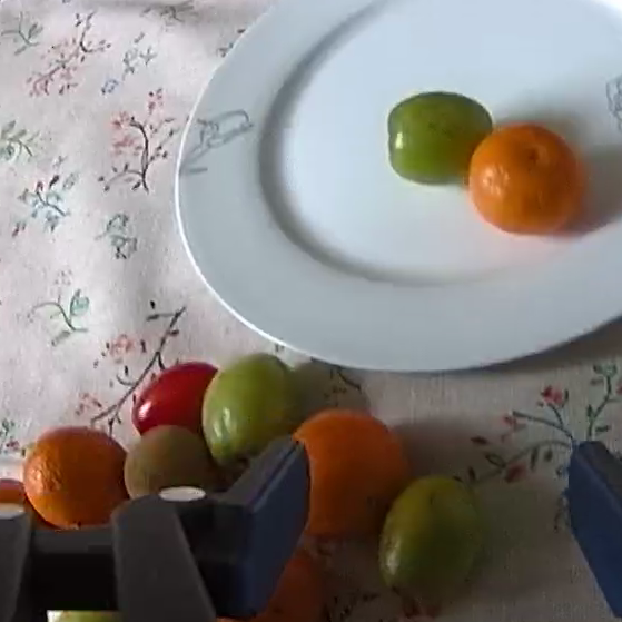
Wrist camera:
1. If you measured both the small orange at (530,180) and the white plate at (598,29), which would turn out narrower?
small orange
2. in the frame, does the green fruit at (436,129) sit left or right of the small orange at (530,180)?
left
3. Pretend the robot grabs the white plate at (598,29) and brings it to the green fruit at (436,129). Does the gripper carry it left or right in the frame?
left
4. In the image, is the white plate at (598,29) up or down from the small orange at (530,180)?
up
5. In the image, going from the white plate at (598,29) to the green fruit at (436,129), is the direction up or down?
down
